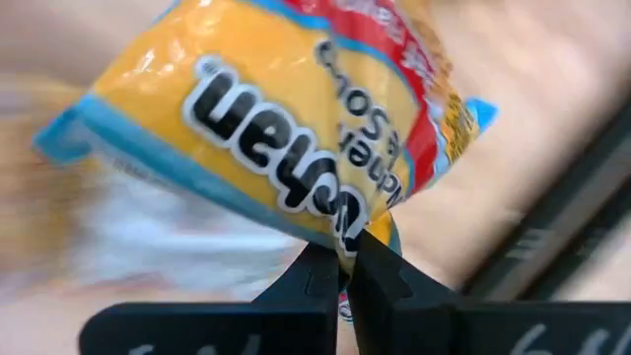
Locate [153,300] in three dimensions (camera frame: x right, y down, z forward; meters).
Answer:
(-0.112, 0.084, 0.223)

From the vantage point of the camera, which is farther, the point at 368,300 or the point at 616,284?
the point at 616,284

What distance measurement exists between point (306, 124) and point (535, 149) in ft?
0.766

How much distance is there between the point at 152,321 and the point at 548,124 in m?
0.286

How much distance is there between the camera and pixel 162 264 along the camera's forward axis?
187 millimetres

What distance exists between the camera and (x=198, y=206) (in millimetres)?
177

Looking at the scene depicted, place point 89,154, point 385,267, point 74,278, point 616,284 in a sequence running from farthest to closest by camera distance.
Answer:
point 616,284, point 74,278, point 89,154, point 385,267

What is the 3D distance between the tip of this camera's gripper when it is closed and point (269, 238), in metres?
0.094

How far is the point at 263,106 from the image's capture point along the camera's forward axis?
0.079 m

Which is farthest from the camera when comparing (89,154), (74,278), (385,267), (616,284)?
(616,284)

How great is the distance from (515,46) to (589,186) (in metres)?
0.126

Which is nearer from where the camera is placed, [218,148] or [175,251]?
[218,148]

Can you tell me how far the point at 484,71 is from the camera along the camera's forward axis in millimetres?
218

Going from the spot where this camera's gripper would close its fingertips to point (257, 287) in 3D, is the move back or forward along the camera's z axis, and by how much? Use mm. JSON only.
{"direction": "forward", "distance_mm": 98}

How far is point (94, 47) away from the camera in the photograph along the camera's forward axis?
17.8 centimetres

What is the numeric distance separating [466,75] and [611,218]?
0.578 ft

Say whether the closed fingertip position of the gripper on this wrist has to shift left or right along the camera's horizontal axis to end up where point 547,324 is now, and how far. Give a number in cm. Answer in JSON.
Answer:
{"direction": "right", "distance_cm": 1.6}

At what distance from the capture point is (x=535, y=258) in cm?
26.0

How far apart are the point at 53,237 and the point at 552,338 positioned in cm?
22.0

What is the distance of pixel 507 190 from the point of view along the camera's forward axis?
0.247 meters

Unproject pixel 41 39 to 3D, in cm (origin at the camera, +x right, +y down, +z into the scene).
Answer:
(-14.7, -7.6, 17.2)

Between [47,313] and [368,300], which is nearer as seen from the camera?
[368,300]

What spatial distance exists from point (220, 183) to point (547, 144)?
25.9 cm

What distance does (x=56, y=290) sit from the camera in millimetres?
211

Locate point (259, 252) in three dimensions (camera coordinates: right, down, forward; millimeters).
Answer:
(-33, 44, 197)

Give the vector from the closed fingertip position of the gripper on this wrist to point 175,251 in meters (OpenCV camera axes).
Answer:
(-0.091, 0.023, 0.077)

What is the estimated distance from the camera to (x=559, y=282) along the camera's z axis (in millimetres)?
267
